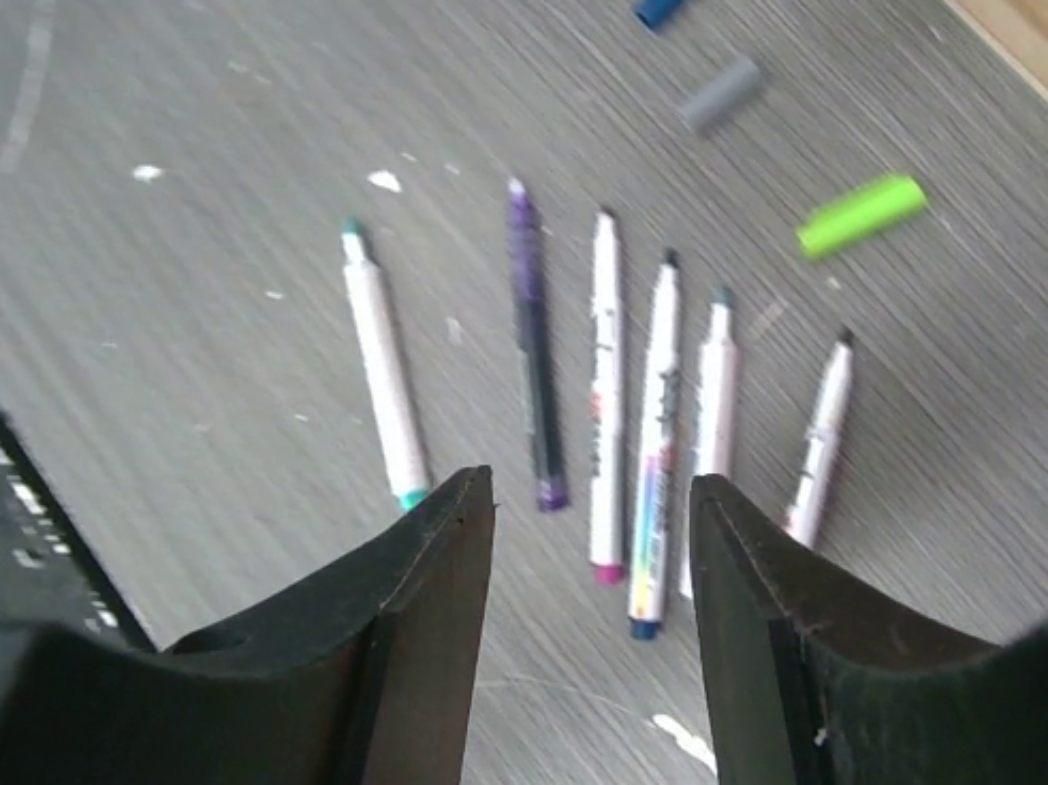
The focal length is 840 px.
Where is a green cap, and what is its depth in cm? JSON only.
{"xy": [895, 197], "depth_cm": 27.3}
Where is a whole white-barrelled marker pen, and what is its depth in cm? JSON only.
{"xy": [387, 380], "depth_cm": 30.9}
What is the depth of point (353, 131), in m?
0.325
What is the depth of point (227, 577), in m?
0.328
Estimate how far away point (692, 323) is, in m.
0.295
